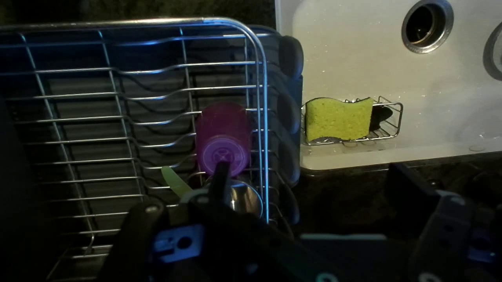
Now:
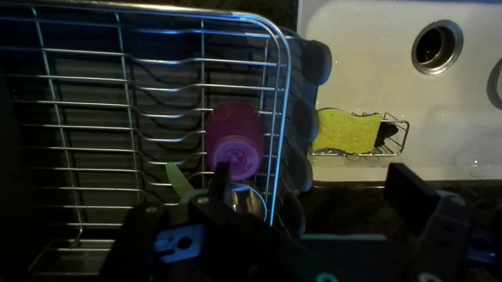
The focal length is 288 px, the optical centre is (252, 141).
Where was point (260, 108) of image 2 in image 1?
[247, 105]
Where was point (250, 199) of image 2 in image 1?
[248, 194]
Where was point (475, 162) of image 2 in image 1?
[480, 135]
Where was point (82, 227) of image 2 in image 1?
[94, 234]
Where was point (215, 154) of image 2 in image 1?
[204, 155]
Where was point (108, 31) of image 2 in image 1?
[94, 48]
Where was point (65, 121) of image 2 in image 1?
[65, 137]
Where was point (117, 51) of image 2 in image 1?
[105, 66]
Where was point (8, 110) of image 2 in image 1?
[11, 132]
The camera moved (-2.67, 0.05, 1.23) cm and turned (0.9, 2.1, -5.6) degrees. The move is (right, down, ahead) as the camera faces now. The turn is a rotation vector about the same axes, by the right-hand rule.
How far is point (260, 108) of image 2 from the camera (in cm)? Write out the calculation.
Same point in image 1: (247, 105)
Lens distortion: small
With the camera's turn undone = (247, 105) rotated by (-0.9, -2.1, 5.6) degrees = (240, 109)
Disparity in x = 240 − 260 = -20 px
Pixels from centre = 240 − 252 = -12 px
Depth = (focal length × move right − pixels from centre × move ahead) / disparity = (288 × (-2.67) − (-12) × 1.23) / (-20) = (-768.96 − (-14.76)) / (-20) = -754.2 / (-20) = 37.7 cm
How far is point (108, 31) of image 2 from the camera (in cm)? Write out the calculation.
Same point in image 1: (94, 48)
Lens distortion: small
With the camera's turn undone = (94, 48) rotated by (-0.9, -2.1, 5.6) degrees = (91, 35)
Disparity in x = 91 − 108 = -17 px
Pixels from centre = 91 − 252 = -161 px
Depth = (focal length × move right − pixels from centre × move ahead) / disparity = (288 × (-2.67) − (-161) × 1.23) / (-17) = (-768.96 − (-198.03)) / (-17) = -570.93 / (-17) = 33.6 cm
